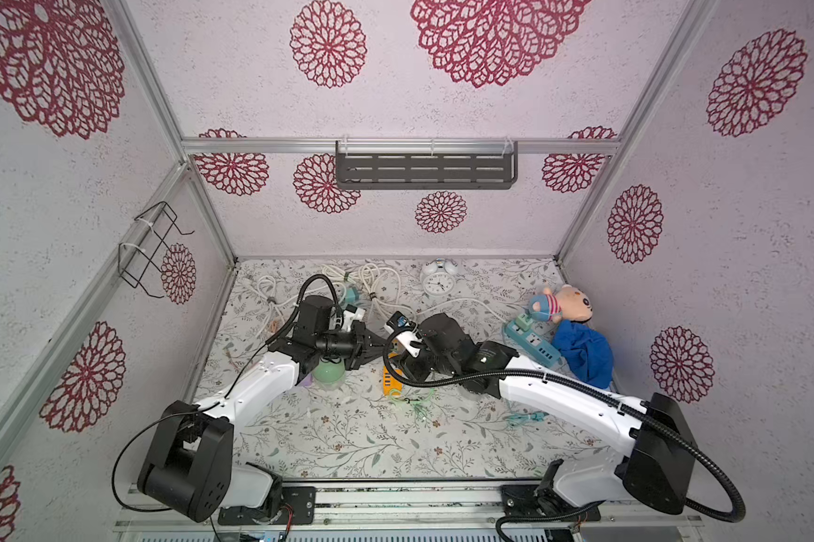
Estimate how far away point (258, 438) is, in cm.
85.0
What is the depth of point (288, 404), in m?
0.903
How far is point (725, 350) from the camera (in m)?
0.693
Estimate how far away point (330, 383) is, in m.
0.897
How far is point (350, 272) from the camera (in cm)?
116.4
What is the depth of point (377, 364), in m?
0.975
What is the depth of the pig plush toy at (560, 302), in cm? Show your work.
Edges: (528, 302), (591, 302)
Actual size ≈ 17.5 cm
Apparent size = 591 − 528 = 63 px
Focal length ≈ 350 px
Distance = focal length × actual size ÷ apparent size = 350 × 17.5 ÷ 63 = 97.2 cm
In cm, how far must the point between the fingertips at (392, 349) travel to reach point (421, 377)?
10.4
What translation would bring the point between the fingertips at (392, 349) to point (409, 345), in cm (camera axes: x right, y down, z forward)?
2.9, -2.4, -10.1
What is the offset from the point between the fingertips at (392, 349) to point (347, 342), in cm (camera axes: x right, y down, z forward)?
-9.5, -2.4, -5.7
